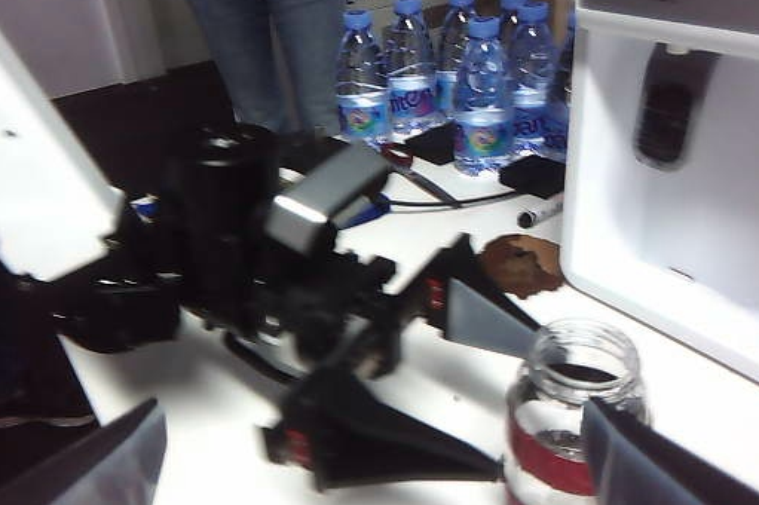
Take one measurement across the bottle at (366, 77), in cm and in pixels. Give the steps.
Real size ~ 5.9 cm
Edge pixels: (337, 79), (384, 77)
Size in the image = sqrt((384 - 337)**2 + (79 - 77)**2) = 47 px
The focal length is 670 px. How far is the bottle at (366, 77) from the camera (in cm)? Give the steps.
Depth = focal length * real size / size in the image = 670 * 5.9 / 47 = 84.1 cm
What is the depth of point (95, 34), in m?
3.266
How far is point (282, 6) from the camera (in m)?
1.425
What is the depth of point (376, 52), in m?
0.817
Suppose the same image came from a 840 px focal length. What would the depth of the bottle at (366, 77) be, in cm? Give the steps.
Depth = focal length * real size / size in the image = 840 * 5.9 / 47 = 105.4 cm
